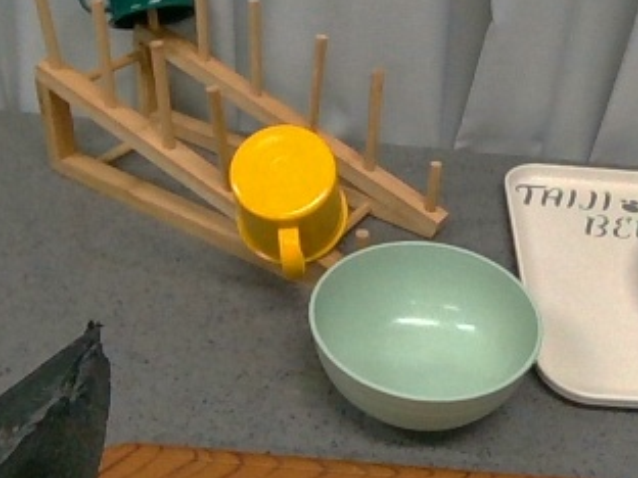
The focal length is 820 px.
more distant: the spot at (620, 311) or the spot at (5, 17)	the spot at (5, 17)
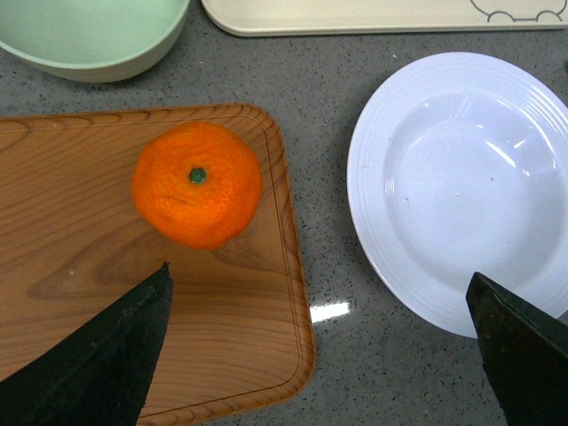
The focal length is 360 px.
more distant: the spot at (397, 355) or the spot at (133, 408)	the spot at (397, 355)
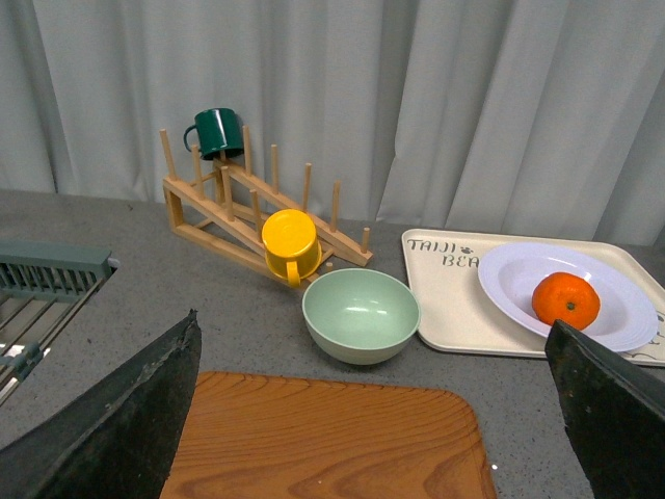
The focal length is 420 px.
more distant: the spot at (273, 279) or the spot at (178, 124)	the spot at (178, 124)
